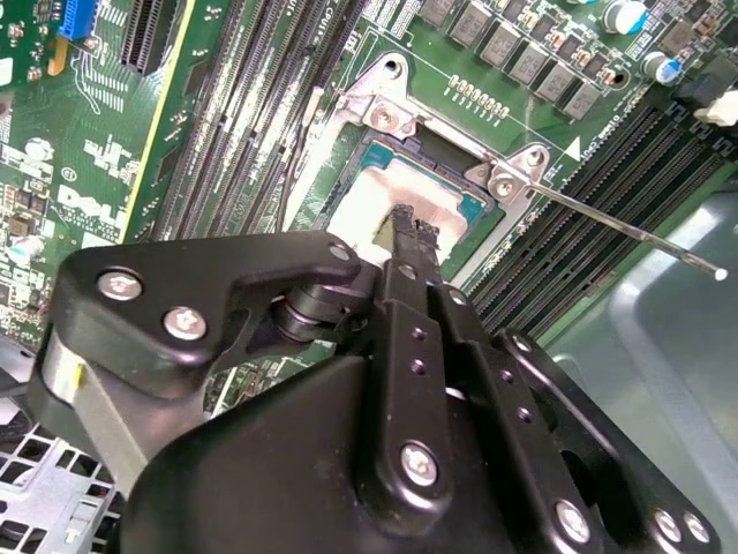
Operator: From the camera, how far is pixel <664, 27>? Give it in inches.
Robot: 5.1 in
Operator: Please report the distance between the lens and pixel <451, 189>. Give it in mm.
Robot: 156 mm
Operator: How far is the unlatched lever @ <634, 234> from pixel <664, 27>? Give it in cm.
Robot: 6.8 cm
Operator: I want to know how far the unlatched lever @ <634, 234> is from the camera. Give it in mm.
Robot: 110 mm
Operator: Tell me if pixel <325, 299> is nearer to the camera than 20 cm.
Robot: yes
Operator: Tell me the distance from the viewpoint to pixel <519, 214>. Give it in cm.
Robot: 16.3 cm
